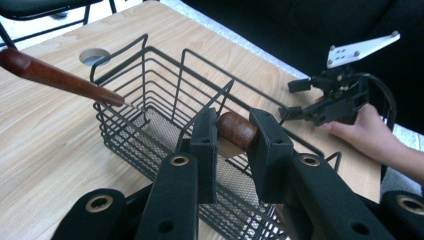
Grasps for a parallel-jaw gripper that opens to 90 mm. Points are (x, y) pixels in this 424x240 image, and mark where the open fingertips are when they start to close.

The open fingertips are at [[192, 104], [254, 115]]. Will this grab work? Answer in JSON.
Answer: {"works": true}

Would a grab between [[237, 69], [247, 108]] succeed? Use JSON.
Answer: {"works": false, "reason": "misses"}

